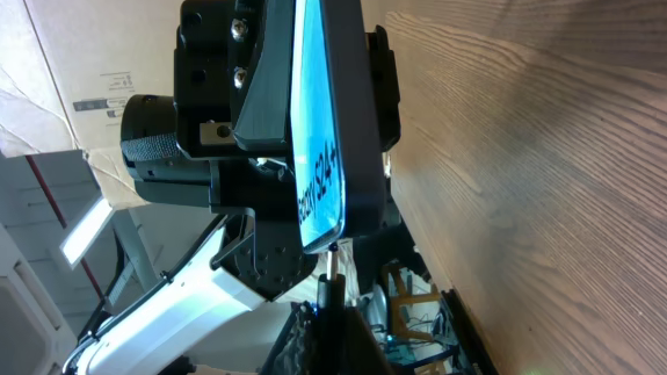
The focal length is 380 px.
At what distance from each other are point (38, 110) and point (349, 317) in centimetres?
87.0

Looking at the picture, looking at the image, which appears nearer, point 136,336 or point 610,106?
point 610,106

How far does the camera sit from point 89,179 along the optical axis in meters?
2.64

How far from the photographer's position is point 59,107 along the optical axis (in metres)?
0.72

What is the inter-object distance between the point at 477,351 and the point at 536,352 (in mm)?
124

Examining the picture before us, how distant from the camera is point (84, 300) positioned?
2931 millimetres

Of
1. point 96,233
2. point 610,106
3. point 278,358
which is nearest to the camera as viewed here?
point 278,358

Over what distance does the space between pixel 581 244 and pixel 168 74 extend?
717mm

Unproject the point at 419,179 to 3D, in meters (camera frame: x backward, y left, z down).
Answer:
(-0.619, -0.142, -0.014)

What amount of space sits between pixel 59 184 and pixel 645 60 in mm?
3180

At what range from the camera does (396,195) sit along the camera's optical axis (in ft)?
2.60

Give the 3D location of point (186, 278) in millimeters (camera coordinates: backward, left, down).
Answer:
(-322, 126, 77)

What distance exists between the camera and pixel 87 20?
0.68 meters

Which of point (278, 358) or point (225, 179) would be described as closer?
point (278, 358)

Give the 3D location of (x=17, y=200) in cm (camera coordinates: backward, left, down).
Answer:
(-252.6, 211.7, 8.5)

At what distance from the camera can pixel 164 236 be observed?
3492 millimetres

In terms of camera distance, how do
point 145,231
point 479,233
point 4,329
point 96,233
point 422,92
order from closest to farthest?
point 479,233 → point 422,92 → point 4,329 → point 96,233 → point 145,231

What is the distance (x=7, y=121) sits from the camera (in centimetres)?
71.9

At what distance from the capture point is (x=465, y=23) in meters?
0.39

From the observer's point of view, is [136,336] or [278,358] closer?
[278,358]

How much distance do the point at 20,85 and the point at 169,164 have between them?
2.249ft

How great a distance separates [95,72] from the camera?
0.71m

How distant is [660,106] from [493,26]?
0.585 feet
